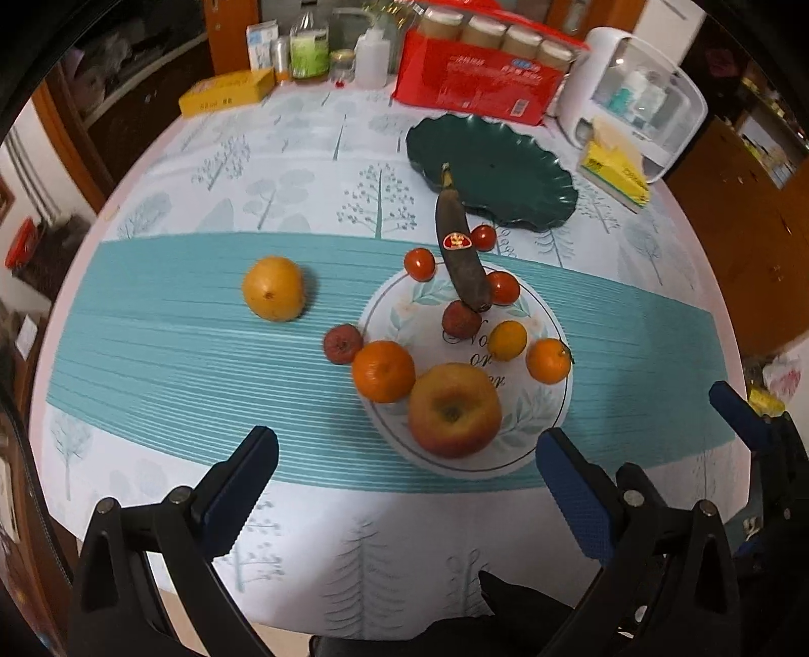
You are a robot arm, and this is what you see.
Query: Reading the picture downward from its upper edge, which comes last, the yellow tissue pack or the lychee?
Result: the lychee
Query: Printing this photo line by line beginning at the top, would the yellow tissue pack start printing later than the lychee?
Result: no
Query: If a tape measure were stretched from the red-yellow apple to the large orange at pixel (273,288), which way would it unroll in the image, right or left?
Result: left
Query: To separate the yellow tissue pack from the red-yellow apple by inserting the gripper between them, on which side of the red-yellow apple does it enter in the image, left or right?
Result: right
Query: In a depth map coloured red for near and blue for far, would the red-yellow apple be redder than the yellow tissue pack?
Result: yes
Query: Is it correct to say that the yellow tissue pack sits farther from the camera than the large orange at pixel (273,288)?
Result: yes
